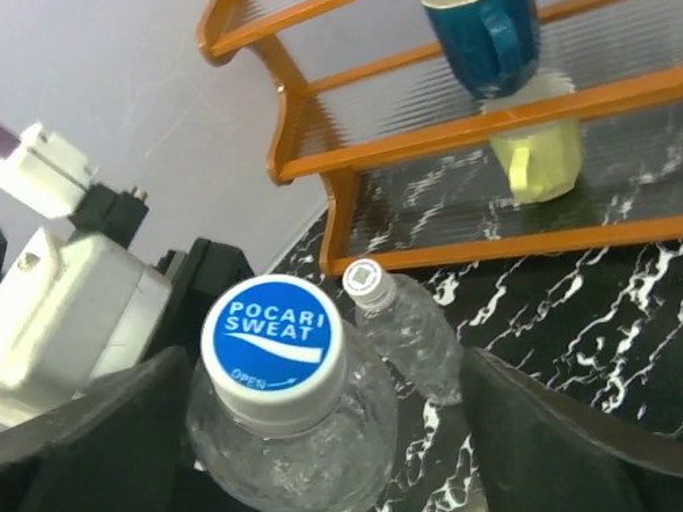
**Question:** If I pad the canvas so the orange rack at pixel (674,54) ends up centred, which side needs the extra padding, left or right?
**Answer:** right

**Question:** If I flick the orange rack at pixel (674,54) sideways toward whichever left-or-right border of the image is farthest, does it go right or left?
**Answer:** left

